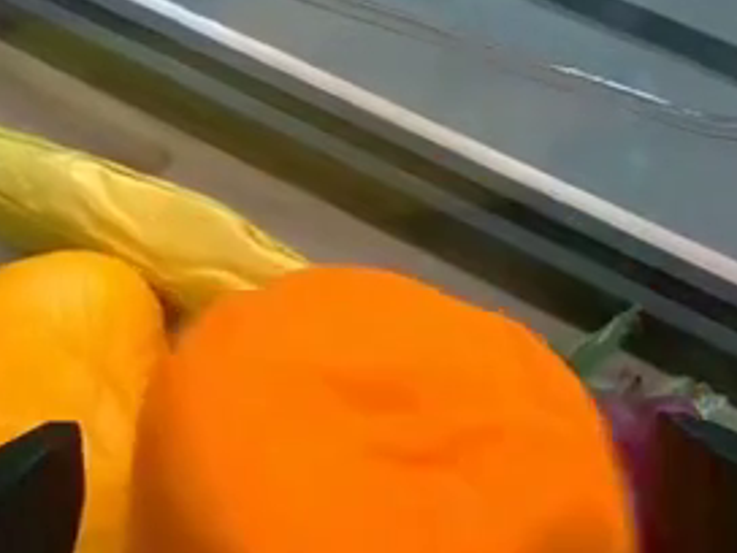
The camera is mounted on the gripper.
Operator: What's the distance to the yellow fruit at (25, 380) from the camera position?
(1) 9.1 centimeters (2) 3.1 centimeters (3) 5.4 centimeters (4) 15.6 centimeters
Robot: 4
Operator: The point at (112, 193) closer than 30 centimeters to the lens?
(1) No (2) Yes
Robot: 2
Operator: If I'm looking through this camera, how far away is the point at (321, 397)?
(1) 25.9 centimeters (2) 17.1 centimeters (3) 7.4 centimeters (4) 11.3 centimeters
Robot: 4
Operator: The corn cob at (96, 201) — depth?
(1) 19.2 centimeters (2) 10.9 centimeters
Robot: 1
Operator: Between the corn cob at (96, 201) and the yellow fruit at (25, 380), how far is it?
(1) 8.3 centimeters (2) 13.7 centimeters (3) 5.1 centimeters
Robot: 3
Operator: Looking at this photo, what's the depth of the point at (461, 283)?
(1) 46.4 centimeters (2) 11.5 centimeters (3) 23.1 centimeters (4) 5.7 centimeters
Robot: 3
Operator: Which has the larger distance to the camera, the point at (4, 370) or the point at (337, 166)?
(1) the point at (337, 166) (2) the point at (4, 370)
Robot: 1
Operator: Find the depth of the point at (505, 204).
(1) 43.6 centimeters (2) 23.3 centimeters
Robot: 2
